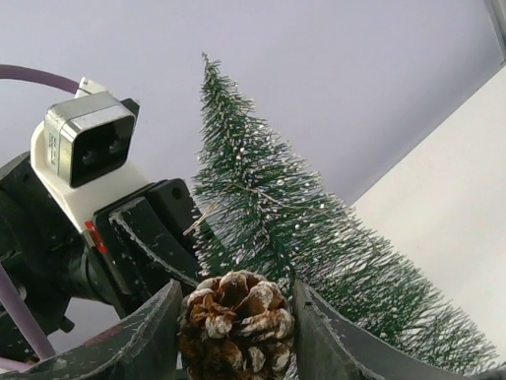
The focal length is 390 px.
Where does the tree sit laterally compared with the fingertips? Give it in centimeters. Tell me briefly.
Maybe 1.5 cm right.
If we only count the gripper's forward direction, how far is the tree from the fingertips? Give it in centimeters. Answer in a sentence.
I'd say 3.3 cm.
